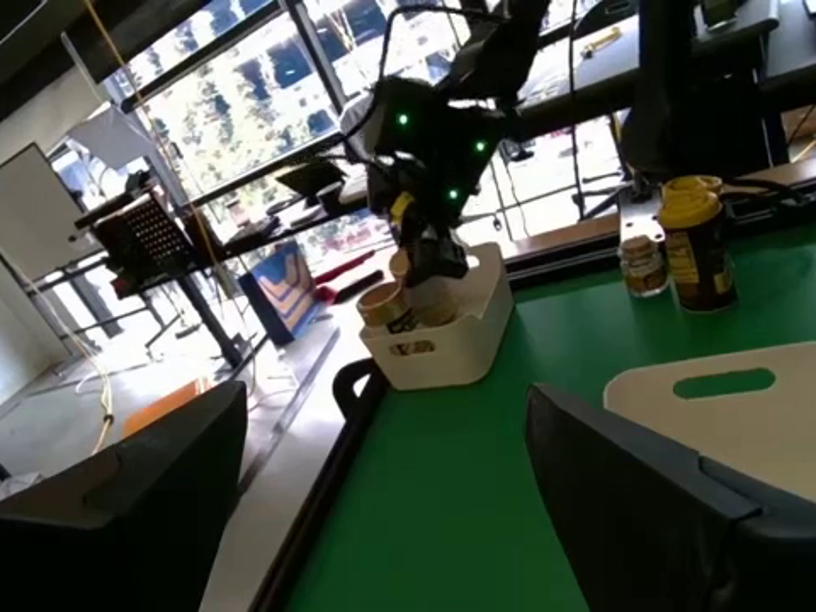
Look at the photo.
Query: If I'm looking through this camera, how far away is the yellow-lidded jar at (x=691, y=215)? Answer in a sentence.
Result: The yellow-lidded jar at (x=691, y=215) has a depth from the camera of 48.9 centimetres.
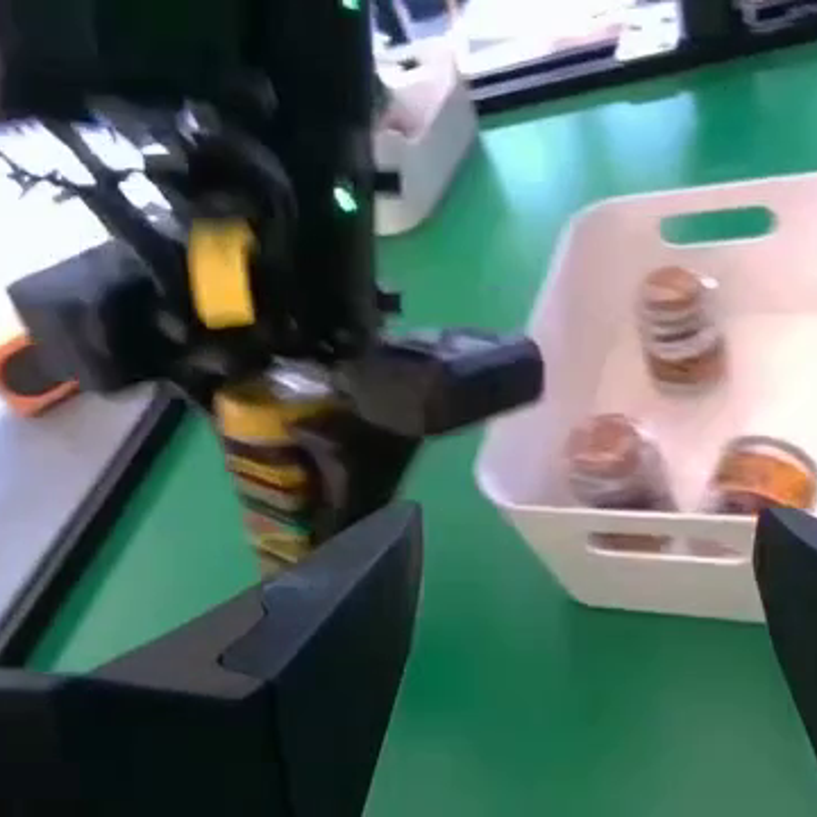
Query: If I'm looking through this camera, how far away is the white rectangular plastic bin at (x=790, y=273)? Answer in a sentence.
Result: The white rectangular plastic bin at (x=790, y=273) has a depth from the camera of 37.3 centimetres.
